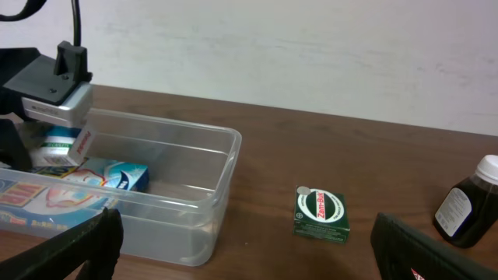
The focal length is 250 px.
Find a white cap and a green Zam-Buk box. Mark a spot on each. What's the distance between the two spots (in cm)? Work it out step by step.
White cap: pixel (486, 171), depth ≈ 26.6 cm
Green Zam-Buk box: pixel (320, 217), depth ≈ 29.1 cm
Offset in the image plane ≈ 17.9 cm
Depth offset = 29.1 - 26.6 = 2.5 cm
Total distance = √(offset in the image plane² + depth offset²) = √(17.9² + 2.5²) = 18.1 cm
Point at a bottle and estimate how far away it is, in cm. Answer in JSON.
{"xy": [465, 216], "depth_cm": 28.3}
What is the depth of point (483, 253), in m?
0.30
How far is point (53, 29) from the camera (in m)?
0.59
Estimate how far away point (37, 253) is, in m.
0.06
